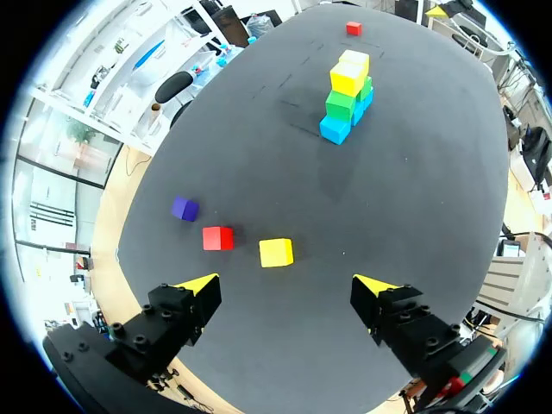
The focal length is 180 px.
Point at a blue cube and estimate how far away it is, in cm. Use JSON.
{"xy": [334, 129], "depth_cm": 20.2}
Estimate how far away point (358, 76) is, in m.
0.143
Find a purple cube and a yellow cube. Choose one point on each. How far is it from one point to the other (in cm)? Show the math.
Purple cube: at (185, 209), depth ≈ 24.5 cm
Yellow cube: at (277, 252), depth ≈ 19.3 cm
Offset in the image plane ≈ 15.0 cm
Depth offset = 24.5 − 19.3 = 5.2 cm
Straight-line distance = √(offset in the image plane² + depth offset²) = √(15.0² + 5.2²) = 15.9 cm
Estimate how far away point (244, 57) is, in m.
0.328
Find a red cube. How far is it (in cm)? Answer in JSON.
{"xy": [217, 237], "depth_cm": 21.8}
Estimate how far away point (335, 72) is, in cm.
14.9
